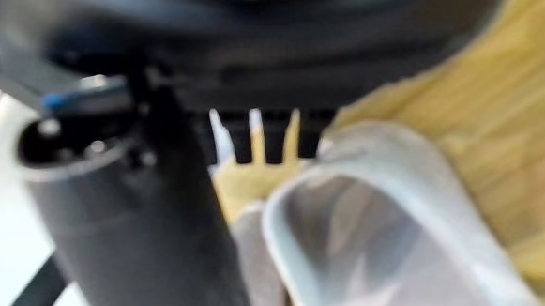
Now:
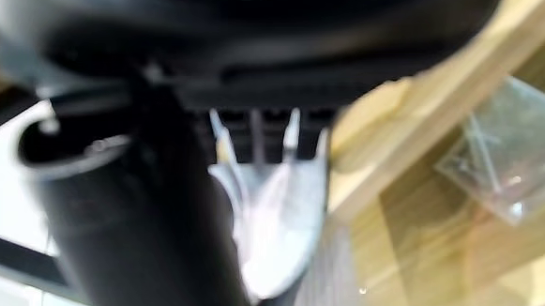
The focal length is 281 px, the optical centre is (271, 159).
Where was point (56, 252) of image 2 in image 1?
on the gripper
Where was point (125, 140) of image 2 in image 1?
on the gripper
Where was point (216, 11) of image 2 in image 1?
on the gripper
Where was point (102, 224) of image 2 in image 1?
on the gripper
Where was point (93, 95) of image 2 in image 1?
on the gripper
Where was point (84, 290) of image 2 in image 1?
on the gripper
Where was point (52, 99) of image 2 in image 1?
on the gripper
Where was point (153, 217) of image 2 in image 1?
on the gripper
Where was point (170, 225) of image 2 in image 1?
on the gripper
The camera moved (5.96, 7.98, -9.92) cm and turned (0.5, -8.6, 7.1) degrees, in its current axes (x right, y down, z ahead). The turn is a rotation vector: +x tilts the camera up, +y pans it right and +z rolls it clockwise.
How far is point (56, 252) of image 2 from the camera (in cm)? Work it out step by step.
In image 1: it moves with the camera, so can't triangulate
Depth by eye ≈ 6.2 cm
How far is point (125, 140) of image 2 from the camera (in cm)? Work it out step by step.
In image 1: it moves with the camera, so can't triangulate
Depth by eye ≈ 5.7 cm
